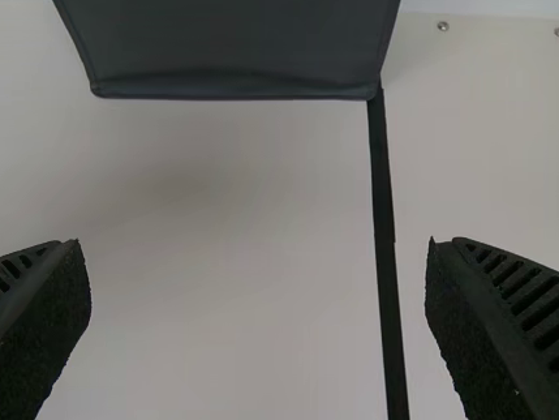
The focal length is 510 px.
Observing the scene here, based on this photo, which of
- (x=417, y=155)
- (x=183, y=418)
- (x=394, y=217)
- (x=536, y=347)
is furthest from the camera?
(x=417, y=155)

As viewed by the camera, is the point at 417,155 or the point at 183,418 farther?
the point at 417,155

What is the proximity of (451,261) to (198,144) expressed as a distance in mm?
432

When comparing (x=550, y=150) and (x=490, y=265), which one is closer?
(x=490, y=265)

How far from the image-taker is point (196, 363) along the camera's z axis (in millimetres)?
418

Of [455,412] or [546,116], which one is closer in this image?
[455,412]

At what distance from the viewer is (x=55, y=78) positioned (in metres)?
0.545

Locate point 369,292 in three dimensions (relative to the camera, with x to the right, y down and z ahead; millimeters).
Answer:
(79, 73, 448)

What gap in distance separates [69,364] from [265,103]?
30.7 centimetres

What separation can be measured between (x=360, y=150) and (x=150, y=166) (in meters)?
0.207

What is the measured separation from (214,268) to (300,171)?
0.127 metres

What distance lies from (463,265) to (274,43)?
1.320 ft

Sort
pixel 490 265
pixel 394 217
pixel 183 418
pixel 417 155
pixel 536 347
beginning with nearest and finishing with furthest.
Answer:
pixel 536 347 → pixel 490 265 → pixel 183 418 → pixel 394 217 → pixel 417 155

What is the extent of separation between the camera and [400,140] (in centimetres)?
52.0

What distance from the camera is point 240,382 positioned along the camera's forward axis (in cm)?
41.2

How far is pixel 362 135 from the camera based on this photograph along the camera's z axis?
522 millimetres

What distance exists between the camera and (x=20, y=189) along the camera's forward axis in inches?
19.14

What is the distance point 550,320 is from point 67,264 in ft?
0.301

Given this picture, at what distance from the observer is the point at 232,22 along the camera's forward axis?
17.37 inches

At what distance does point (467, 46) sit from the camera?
58.0 cm

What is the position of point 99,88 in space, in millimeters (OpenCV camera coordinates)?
(-182, -123, 525)

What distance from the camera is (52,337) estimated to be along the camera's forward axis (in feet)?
0.324

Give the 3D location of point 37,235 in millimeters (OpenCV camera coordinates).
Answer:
(-219, 23, 466)
